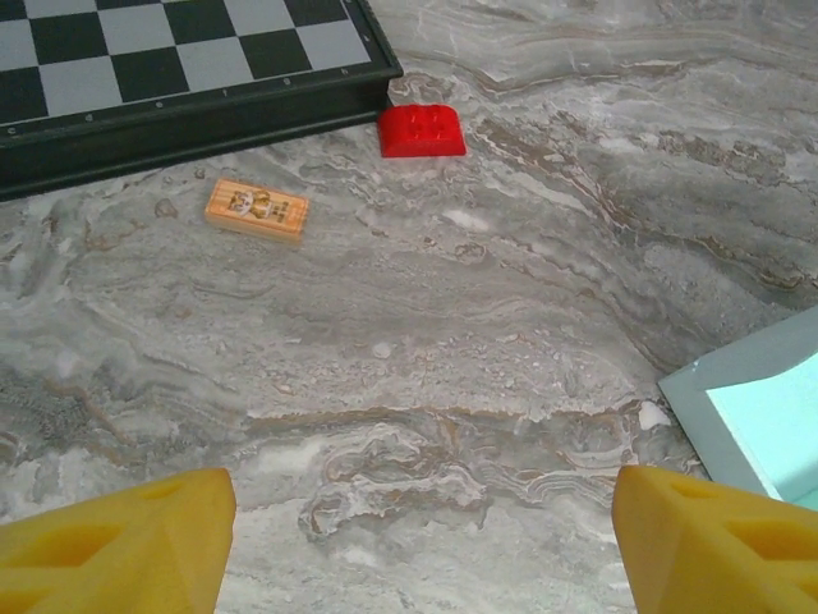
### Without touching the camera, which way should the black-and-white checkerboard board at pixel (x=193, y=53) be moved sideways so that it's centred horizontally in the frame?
Right

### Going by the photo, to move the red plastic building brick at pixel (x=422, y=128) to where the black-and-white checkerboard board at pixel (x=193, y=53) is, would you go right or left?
Left

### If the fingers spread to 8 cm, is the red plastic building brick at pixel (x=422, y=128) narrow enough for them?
Yes

